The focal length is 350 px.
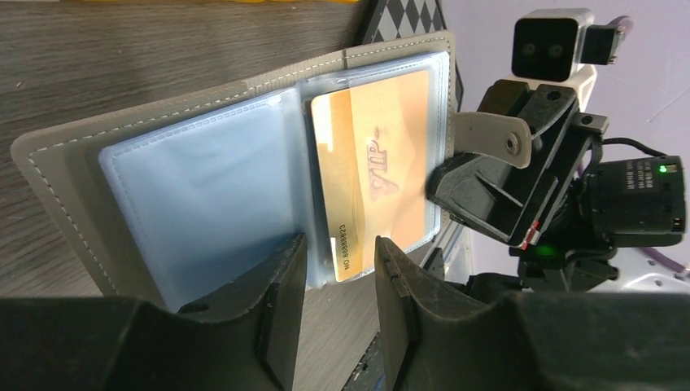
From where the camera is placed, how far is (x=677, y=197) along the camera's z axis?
0.23 meters

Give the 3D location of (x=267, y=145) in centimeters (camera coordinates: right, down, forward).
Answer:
(-2.6, -1.7, 11.8)

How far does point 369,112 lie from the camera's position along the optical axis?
0.445 ft

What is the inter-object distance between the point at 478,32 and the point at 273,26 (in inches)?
18.76

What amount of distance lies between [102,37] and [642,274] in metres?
0.43

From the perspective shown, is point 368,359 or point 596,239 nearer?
point 596,239

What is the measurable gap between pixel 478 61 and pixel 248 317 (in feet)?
2.25

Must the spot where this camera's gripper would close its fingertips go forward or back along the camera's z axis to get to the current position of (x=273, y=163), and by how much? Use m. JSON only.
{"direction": "back", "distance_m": 0.028}

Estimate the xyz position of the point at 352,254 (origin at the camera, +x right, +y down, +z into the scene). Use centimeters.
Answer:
(0.3, 2.6, 15.6)

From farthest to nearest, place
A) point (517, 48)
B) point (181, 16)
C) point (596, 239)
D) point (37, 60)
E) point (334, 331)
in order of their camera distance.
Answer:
point (334, 331)
point (596, 239)
point (517, 48)
point (181, 16)
point (37, 60)

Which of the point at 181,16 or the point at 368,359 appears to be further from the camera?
the point at 368,359

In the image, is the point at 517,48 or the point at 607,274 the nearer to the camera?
the point at 517,48

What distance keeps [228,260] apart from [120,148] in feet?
0.16

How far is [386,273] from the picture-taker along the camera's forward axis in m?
0.10

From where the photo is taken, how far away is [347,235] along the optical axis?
0.15 m

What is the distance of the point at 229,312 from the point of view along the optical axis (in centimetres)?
6.7

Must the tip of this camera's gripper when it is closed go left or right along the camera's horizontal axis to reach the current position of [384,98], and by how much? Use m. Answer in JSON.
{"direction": "right", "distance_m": 0.019}

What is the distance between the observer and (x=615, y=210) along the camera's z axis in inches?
9.85

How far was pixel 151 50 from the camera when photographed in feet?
0.64

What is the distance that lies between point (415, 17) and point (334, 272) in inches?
16.13

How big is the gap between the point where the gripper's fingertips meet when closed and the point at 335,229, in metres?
0.006

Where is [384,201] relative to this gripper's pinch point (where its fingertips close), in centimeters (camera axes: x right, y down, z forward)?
(2.1, -1.6, 0.8)

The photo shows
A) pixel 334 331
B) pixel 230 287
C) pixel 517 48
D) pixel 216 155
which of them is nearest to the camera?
pixel 230 287

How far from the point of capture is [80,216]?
9.6cm

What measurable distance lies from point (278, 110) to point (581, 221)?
0.29 meters

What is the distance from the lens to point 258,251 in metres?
0.13

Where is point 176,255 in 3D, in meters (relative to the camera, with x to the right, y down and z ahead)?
(-0.053, 0.019, 0.110)
